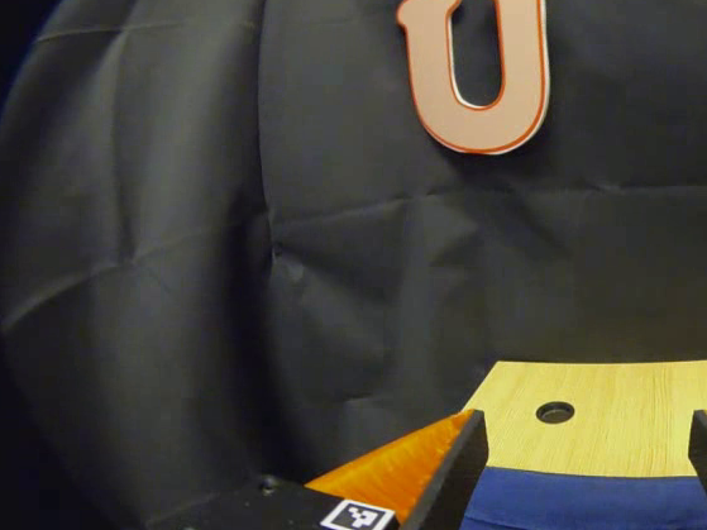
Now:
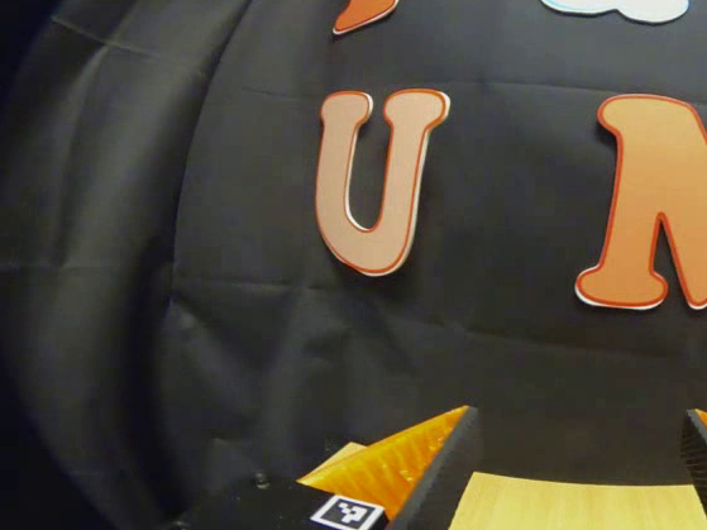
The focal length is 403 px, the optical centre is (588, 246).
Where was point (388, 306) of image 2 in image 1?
[527, 184]
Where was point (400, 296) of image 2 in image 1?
[538, 170]
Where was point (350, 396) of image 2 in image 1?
[493, 306]
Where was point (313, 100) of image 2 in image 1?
[383, 13]
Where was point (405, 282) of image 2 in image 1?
[542, 152]
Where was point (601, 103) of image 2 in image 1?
out of view
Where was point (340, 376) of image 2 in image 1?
[482, 283]
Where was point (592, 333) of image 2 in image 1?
out of view
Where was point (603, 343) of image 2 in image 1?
out of view
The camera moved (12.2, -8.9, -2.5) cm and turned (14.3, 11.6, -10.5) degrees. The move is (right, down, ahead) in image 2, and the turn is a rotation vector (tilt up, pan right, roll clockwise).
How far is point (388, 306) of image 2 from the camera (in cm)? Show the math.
Same point in image 1: (527, 184)
Lens distortion: too large to triangulate
Estimated depth: about 57.4 cm
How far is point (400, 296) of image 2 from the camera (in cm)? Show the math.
Same point in image 1: (538, 170)
Lens distortion: too large to triangulate
Estimated depth: about 56.8 cm
